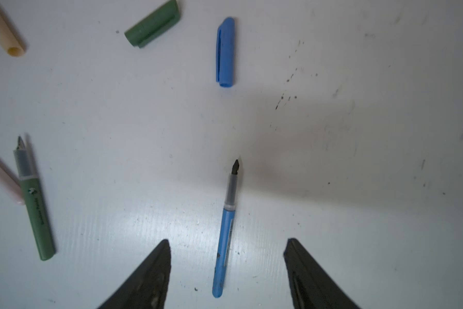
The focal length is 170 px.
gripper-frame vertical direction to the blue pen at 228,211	Down
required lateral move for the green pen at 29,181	Left
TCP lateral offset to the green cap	Left 74 mm
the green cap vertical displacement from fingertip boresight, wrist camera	Up 110 mm
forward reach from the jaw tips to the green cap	137 mm
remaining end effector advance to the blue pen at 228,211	61 mm
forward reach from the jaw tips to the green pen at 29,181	86 mm
